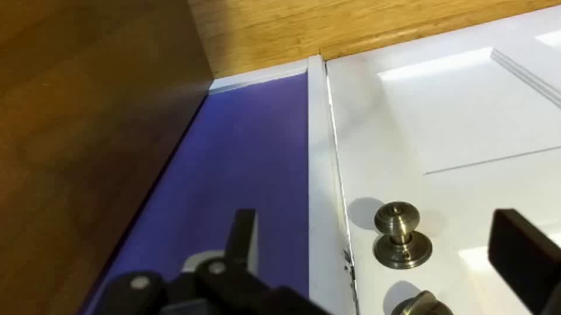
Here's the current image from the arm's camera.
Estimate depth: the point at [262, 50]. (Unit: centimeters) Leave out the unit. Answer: 111.4
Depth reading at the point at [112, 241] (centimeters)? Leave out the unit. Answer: 60.8
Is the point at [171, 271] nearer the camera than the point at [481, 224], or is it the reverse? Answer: point at [481, 224]
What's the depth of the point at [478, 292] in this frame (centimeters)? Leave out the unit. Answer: 39.8
